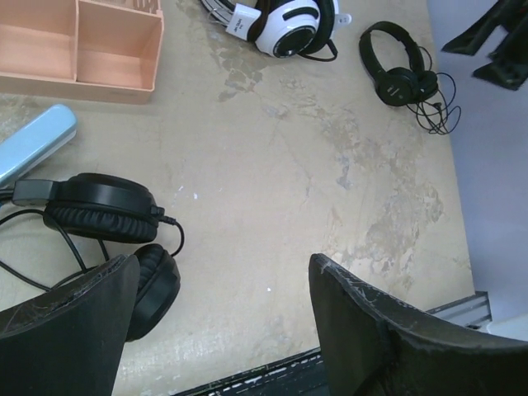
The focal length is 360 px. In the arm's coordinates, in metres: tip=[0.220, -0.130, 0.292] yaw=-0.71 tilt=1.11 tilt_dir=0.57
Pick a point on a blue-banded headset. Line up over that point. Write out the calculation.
Blue-banded headset: pixel (101, 206)
Going straight down, the gripper lands at: (104, 268)
Offset right in the image ≈ -0.023 m
Offset up in the image ≈ 0.050 m
Image right, in the arm's axes = (cos(yaw), sin(yaw)) = (cos(-0.71), sin(-0.71)) = (0.758, -0.652)
Image up, in the arm's axes = (-sin(yaw), cos(yaw)) = (0.652, 0.758)
Move = offset right × image right + offset up × image up = -0.023 × (0.758, -0.652) + 0.050 × (0.652, 0.758) = (0.015, 0.053) m
New position = tip + move = (0.220, -0.130) + (0.015, 0.053) = (0.235, -0.077) m
Length of the move = √(0.015² + 0.053²) = 0.055 m
Already lined up (within 0.02 m)? 0.055 ≥ 0.02, so no
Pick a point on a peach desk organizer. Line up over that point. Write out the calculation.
Peach desk organizer: pixel (62, 49)
Going straight down, the gripper lands at: (104, 268)
Offset right in the image ≈ -0.067 m
Offset up in the image ≈ 0.225 m
Image right, in the arm's axes = (cos(yaw), sin(yaw)) = (cos(-0.71), sin(-0.71)) = (0.758, -0.652)
Image up, in the arm's axes = (-sin(yaw), cos(yaw)) = (0.652, 0.758)
Move = offset right × image right + offset up × image up = -0.067 × (0.758, -0.652) + 0.225 × (0.652, 0.758) = (0.096, 0.214) m
New position = tip + move = (0.220, -0.130) + (0.096, 0.214) = (0.316, 0.084) m
Length of the move = √(0.096² + 0.214²) = 0.235 m
Already lined up (within 0.02 m)? 0.235 ≥ 0.02, so no
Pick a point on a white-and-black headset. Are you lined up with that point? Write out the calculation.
White-and-black headset: pixel (290, 26)
Going straight down, the gripper lands at: (104, 268)
Offset right in the image ≈ 0.196 m
Offset up in the image ≈ 0.317 m
Image right, in the arm's axes = (cos(yaw), sin(yaw)) = (cos(-0.71), sin(-0.71)) = (0.758, -0.652)
Image up, in the arm's axes = (-sin(yaw), cos(yaw)) = (0.652, 0.758)
Move = offset right × image right + offset up × image up = 0.196 × (0.758, -0.652) + 0.317 × (0.652, 0.758) = (0.355, 0.112) m
New position = tip + move = (0.220, -0.130) + (0.355, 0.112) = (0.575, -0.018) m
Length of the move = √(0.355² + 0.112²) = 0.372 m
Lined up (within 0.02 m)? 0.372 ≥ 0.02, so no
